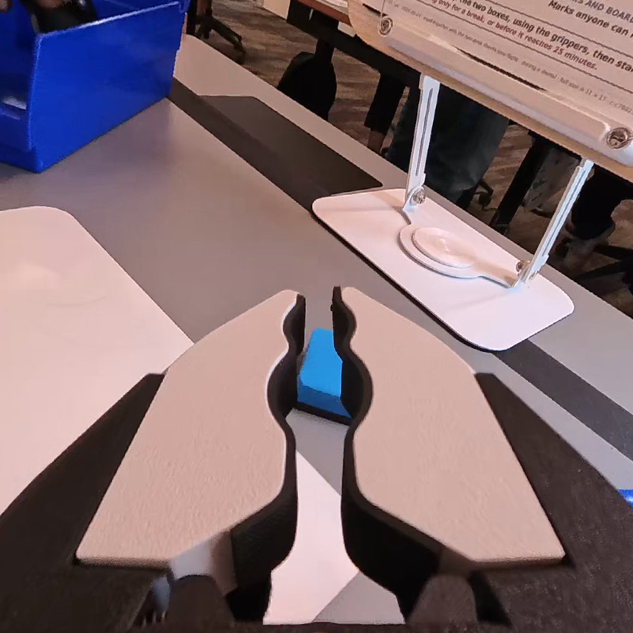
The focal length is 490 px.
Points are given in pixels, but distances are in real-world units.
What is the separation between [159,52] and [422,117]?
0.28m

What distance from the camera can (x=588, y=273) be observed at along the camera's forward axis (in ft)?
6.91

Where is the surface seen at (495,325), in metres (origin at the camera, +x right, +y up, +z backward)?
(0.143, -0.008, -0.384)

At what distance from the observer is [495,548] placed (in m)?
0.06

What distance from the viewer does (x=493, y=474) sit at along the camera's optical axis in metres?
0.07

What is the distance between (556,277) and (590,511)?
47.7cm

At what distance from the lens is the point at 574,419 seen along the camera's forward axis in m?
0.33

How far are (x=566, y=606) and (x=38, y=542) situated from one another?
6.8 centimetres

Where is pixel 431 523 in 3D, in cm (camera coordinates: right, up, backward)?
(1.6, -2.9, -6.7)

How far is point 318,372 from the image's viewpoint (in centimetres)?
26.8

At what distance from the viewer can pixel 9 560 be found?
0.206 ft

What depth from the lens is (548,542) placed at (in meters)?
0.06

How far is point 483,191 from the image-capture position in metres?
2.63

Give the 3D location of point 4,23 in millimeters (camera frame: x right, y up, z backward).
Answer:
(-346, 325, -552)

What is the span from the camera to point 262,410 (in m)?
0.09
